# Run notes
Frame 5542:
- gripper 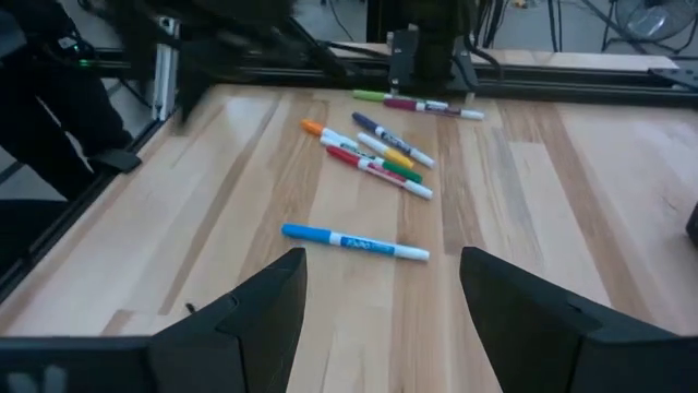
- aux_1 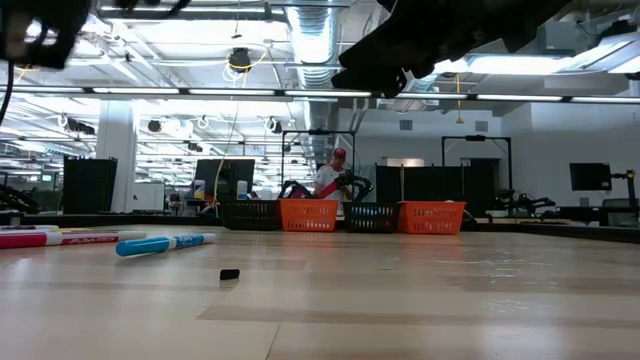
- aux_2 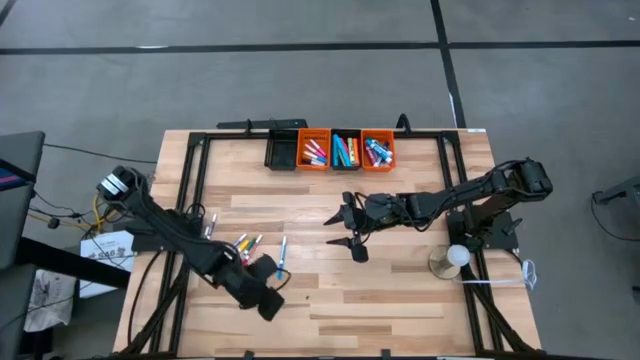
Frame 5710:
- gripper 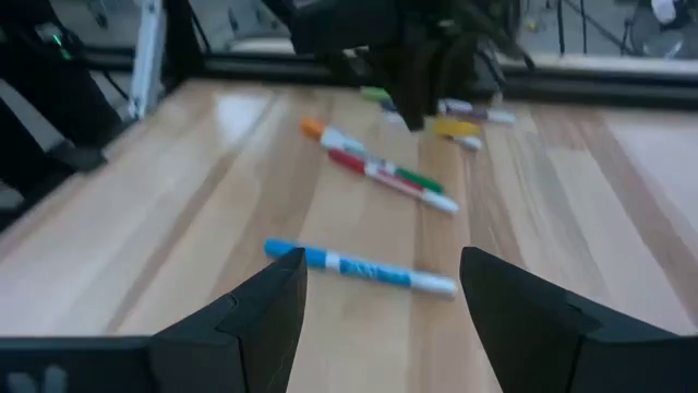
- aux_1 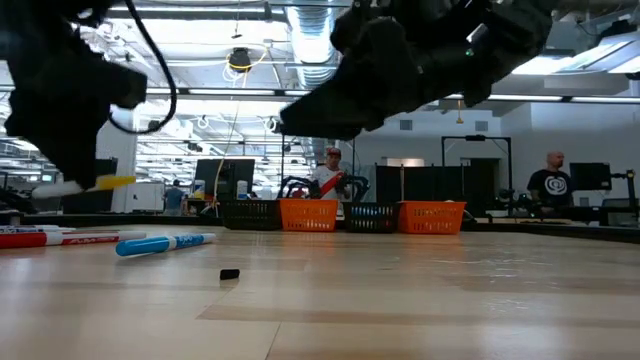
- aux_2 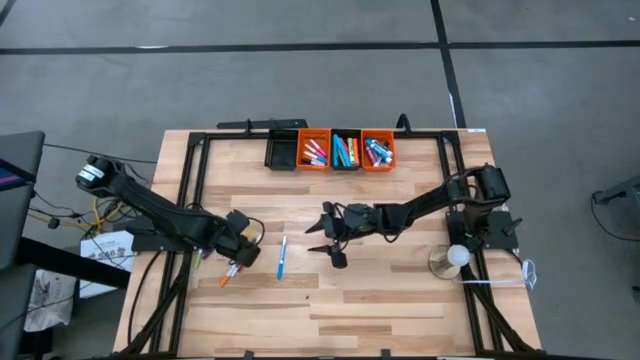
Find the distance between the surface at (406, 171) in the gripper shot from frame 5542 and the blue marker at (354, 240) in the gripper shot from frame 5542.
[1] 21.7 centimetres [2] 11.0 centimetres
2
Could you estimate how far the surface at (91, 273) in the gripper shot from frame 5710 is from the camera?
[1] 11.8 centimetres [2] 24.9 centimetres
2
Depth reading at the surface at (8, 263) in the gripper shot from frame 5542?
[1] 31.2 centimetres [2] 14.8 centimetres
1
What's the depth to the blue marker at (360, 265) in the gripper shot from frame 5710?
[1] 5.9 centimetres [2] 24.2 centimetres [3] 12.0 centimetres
2
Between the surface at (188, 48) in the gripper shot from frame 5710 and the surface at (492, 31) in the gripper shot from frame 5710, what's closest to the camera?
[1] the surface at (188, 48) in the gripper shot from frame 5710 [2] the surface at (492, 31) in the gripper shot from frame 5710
2
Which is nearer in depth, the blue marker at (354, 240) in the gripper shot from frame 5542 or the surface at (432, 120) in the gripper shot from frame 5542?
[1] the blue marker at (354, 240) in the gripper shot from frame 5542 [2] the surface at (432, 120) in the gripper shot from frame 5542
1
